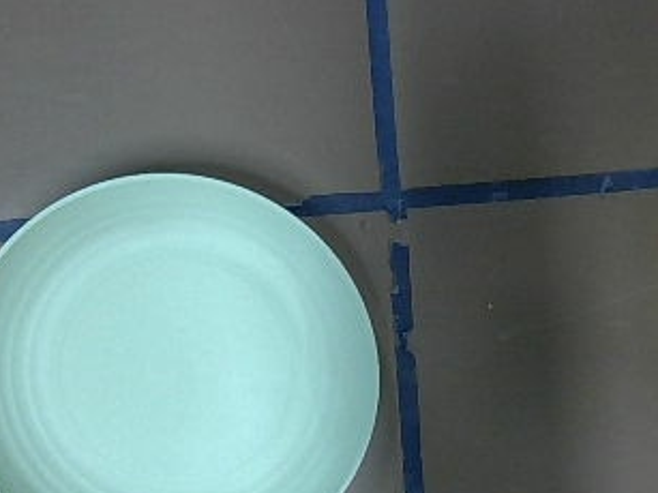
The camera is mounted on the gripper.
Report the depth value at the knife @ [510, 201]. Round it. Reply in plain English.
I can't answer that: there isn't a knife in the photo.
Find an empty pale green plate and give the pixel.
[168, 374]
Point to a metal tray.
I can't tell, because I don't see any metal tray.
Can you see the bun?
no
